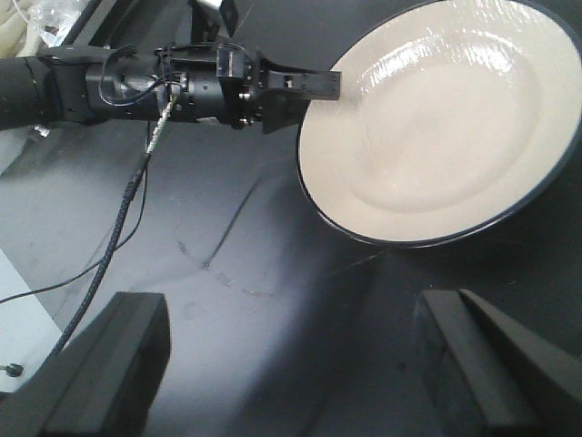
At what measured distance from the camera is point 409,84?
0.377m

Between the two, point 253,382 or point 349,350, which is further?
point 253,382

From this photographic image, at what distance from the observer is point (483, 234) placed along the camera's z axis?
0.340 meters

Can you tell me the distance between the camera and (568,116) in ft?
0.914

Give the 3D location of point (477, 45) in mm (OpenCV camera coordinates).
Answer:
(147, -125, 355)

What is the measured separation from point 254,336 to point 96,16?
74.7 cm

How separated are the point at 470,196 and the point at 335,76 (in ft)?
0.492

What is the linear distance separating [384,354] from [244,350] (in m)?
0.131

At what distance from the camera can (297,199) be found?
453mm

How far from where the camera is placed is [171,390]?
427mm

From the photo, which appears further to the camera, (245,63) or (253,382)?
(253,382)

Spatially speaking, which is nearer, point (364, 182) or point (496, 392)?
point (496, 392)

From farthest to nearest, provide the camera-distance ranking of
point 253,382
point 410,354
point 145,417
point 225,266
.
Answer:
point 225,266 > point 253,382 > point 410,354 > point 145,417

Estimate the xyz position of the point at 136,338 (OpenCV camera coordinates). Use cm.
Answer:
(-3.1, 2.7, 9.1)

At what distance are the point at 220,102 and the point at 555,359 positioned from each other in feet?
1.041

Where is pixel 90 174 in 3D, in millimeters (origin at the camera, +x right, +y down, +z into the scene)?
(-310, -46, 701)

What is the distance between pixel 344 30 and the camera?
21.30 inches

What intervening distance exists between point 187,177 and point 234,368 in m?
0.253

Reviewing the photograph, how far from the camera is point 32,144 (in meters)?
0.868

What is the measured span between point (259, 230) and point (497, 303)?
232mm

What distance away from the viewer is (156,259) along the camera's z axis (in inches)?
20.59

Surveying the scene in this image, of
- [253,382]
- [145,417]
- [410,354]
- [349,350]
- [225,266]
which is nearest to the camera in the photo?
[145,417]

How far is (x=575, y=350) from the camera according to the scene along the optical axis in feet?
0.911
